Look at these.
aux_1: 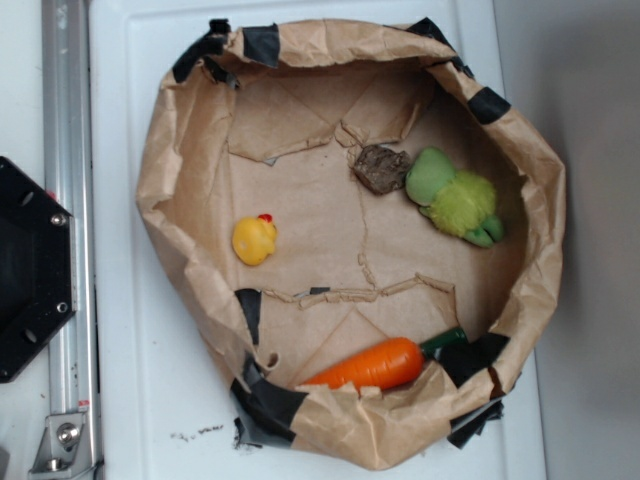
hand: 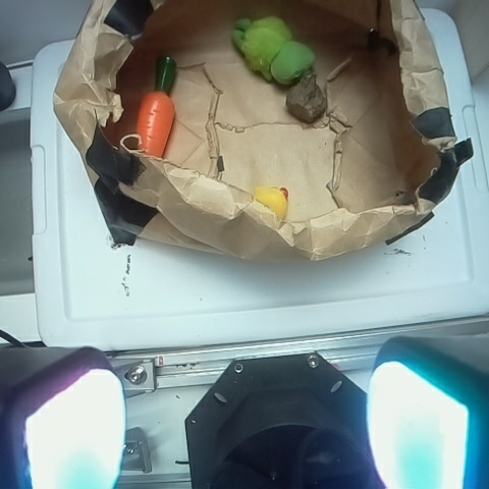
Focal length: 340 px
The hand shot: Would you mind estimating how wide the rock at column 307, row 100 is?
Approximately 3.4 centimetres
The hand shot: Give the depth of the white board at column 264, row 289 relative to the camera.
Approximately 29.4 centimetres
